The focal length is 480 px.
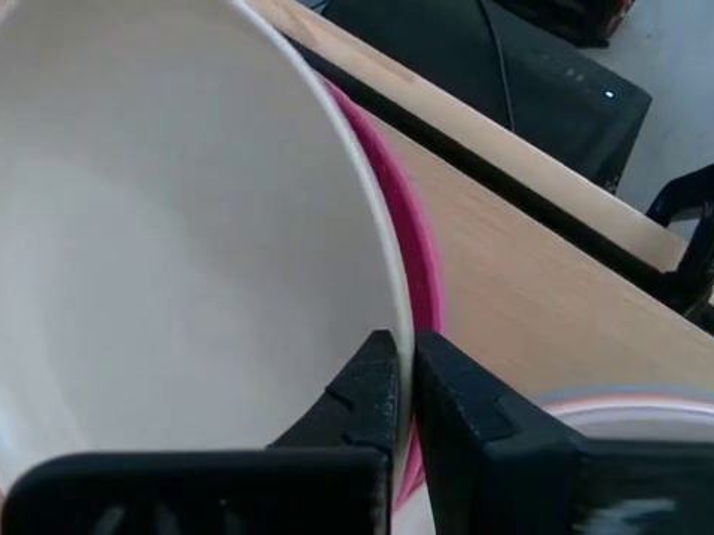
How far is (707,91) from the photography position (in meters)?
0.976

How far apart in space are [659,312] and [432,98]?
8.20 inches

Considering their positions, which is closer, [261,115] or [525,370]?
[261,115]

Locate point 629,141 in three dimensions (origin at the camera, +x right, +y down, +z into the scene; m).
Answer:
(0.357, -0.165, 0.628)

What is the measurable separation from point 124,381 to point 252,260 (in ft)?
0.249

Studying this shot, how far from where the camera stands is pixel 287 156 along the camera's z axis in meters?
0.128

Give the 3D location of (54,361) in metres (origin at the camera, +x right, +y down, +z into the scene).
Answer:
(-0.120, 0.037, 0.190)

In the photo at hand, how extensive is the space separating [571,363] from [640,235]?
0.159 m

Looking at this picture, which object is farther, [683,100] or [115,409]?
[683,100]

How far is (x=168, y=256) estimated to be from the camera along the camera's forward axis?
16.9cm

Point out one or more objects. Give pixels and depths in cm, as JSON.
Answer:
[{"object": "white plate", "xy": [156, 254], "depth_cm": 17.2}, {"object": "black clamp", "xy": [707, 223], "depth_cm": 25.3}]

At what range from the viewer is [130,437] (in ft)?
0.579

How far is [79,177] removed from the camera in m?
0.176

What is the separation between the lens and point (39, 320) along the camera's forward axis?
0.190 metres

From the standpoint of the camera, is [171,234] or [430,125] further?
[430,125]

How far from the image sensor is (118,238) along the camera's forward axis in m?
0.177

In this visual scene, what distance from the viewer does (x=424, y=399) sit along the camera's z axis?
87 mm

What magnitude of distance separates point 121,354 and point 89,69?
0.100 m
